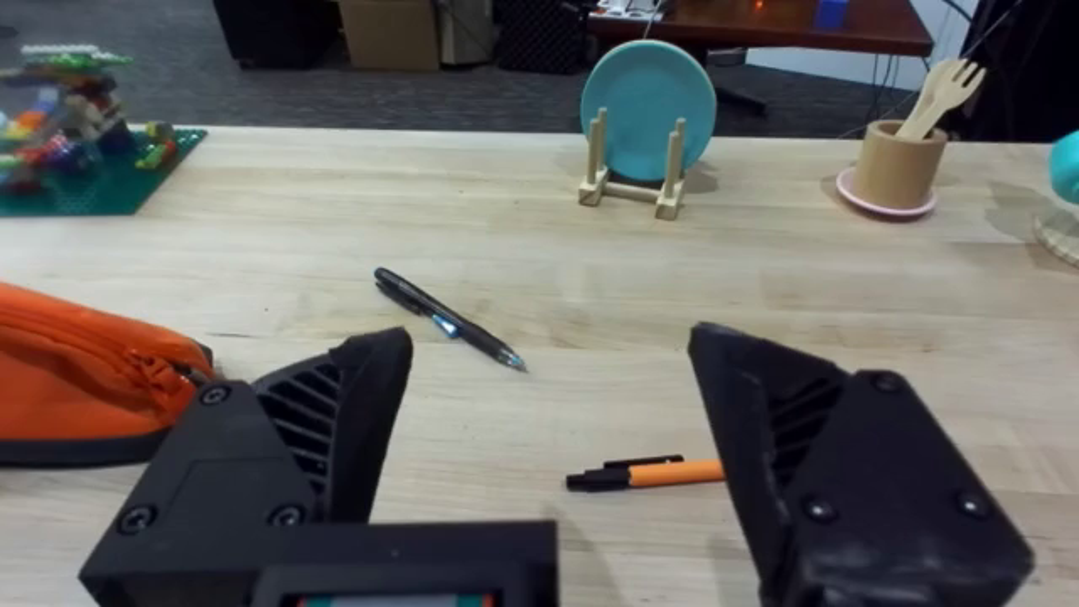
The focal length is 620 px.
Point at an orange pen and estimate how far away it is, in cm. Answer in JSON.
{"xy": [653, 471], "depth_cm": 32.0}
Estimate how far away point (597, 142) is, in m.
0.521
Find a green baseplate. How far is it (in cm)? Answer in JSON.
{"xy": [110, 191], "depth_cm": 55.2}
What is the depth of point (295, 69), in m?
3.187
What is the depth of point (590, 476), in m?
0.319
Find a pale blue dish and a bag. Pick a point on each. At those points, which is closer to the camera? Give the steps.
Pale blue dish: at (649, 83), depth ≈ 50.6 cm
Bag: at (103, 373), depth ≈ 31.6 cm
Depths: 31.6 < 50.6
Answer: bag
